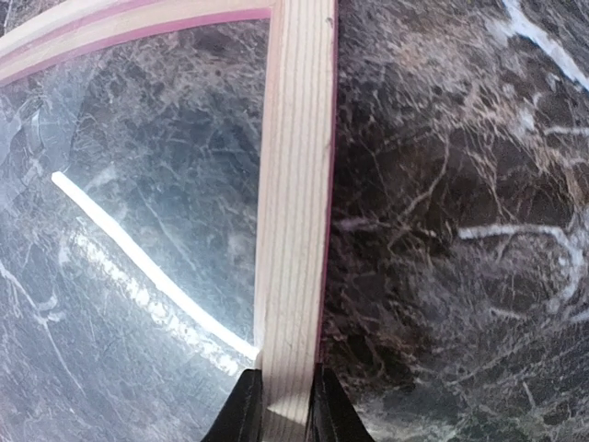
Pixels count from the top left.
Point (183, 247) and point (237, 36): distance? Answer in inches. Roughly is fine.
It's about 3 inches.

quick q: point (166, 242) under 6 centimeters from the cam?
no

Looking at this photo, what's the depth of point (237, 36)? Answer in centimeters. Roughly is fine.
10 centimeters from the camera.

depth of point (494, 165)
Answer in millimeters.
83 millimeters.

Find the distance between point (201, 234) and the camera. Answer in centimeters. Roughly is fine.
It's 10 centimeters away.

